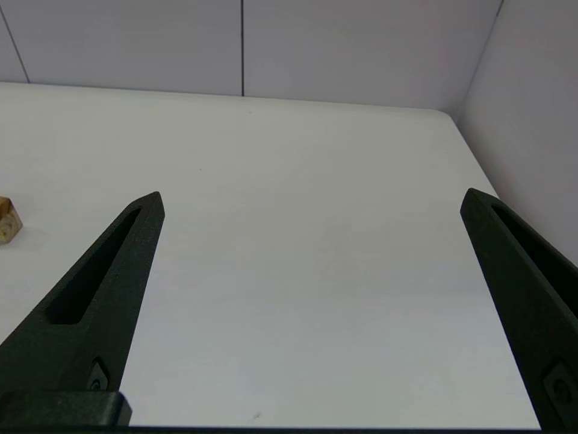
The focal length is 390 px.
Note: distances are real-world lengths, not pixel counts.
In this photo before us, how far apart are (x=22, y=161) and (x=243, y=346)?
42.7cm

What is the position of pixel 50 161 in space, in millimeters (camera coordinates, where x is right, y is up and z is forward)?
(-333, 78, 529)

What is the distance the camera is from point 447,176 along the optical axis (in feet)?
1.852

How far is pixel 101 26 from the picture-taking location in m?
0.644

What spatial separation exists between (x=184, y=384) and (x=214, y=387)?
0.024 m

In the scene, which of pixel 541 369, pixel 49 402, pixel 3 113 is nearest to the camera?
pixel 49 402

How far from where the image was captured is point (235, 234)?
0.441 meters

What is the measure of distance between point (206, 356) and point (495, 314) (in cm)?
27.6

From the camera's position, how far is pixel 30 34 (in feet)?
2.144

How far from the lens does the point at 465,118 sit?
2.377 ft

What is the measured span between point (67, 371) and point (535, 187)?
58.1 centimetres

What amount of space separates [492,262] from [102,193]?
47.7cm

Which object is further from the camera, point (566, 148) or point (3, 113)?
point (3, 113)

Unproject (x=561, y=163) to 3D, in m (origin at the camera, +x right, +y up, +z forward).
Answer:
(0.326, 0.064, 0.476)

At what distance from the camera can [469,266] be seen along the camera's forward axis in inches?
16.86

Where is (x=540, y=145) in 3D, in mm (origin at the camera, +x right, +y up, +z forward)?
(326, 92, 514)

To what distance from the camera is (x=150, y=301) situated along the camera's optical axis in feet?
1.191

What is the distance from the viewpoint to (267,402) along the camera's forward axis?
29.8 cm

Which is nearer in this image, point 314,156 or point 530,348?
point 530,348

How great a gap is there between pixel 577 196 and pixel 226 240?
1.304 ft

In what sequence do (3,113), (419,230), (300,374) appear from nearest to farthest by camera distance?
(300,374) < (419,230) < (3,113)

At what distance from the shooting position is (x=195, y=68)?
69.1cm

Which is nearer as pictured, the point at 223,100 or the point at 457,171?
the point at 457,171
